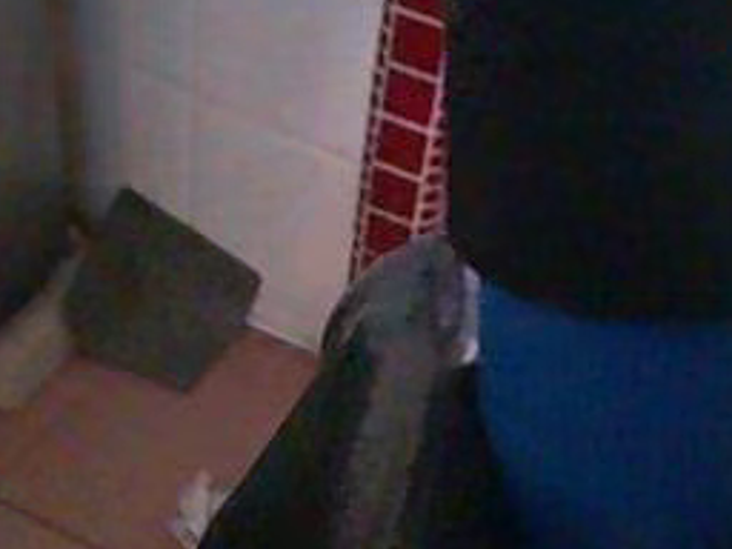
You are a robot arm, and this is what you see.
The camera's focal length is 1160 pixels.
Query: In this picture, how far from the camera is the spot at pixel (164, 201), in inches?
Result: Approximately 44.6in.
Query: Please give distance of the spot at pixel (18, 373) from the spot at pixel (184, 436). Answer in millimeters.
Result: Roughly 151mm.
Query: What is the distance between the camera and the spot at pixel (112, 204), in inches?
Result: The depth is 45.0in.
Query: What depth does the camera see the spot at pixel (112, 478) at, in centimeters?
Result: Depth: 102.0cm.
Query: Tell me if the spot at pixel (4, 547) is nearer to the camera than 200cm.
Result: yes
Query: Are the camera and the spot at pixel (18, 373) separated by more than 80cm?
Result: yes
